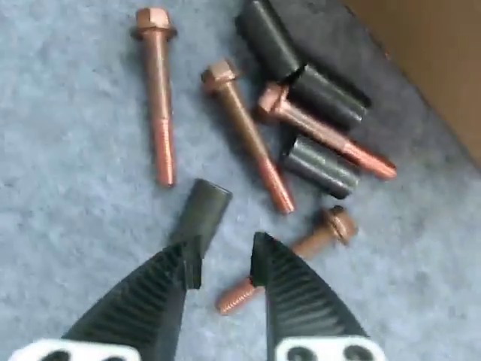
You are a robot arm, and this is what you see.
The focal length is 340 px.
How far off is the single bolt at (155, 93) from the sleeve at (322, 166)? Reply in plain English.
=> Measured point to point, the sleeve and the single bolt are 8 cm apart.
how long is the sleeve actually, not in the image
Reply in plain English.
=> The span of the sleeve along its longest direction is 4 cm.
